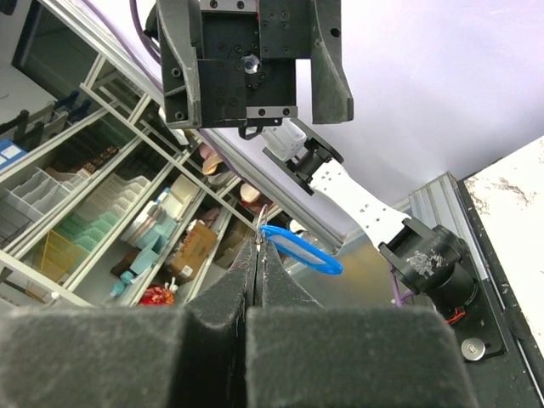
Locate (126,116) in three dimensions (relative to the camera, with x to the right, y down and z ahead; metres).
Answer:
(-1.093, -0.656, 2.447)

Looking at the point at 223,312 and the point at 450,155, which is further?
the point at 450,155

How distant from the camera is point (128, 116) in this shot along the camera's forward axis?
2.450 m

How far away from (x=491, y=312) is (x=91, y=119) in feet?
8.315

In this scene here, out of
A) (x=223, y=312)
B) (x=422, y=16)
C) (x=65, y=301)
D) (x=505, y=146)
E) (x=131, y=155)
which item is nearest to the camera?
(x=223, y=312)

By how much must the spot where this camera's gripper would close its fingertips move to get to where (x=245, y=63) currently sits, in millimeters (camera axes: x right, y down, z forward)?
(-17, -131, 111)

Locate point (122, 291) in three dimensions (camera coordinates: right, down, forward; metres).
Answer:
(-0.976, 0.549, 2.136)

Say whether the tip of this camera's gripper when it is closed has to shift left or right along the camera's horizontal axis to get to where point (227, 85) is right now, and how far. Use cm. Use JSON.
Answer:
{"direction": "left", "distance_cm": 2.9}

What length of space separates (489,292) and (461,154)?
12.26 inches

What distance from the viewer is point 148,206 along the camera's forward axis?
2.247 m

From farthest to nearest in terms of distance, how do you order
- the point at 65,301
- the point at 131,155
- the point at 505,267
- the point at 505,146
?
the point at 131,155
the point at 65,301
the point at 505,146
the point at 505,267

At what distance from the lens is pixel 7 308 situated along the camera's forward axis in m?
1.870

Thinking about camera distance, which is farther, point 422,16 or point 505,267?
point 422,16

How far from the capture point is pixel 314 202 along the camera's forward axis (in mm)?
797

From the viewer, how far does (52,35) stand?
95.92 inches

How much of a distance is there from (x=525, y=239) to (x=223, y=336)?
0.555 meters

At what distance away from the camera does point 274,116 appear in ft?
0.892

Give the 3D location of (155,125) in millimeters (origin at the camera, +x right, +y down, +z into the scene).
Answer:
(-917, -623, 2576)

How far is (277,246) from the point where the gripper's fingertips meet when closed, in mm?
10

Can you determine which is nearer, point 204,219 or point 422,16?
point 422,16

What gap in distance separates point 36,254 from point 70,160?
752mm

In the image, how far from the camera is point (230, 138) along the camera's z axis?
72.9 cm

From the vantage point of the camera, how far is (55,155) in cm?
209.7

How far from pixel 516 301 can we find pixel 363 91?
0.415 meters

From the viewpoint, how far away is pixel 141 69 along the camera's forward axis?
652 mm

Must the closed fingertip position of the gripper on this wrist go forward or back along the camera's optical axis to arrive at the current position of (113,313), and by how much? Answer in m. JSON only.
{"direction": "back", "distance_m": 0.115}

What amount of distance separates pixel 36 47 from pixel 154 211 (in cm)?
160.2
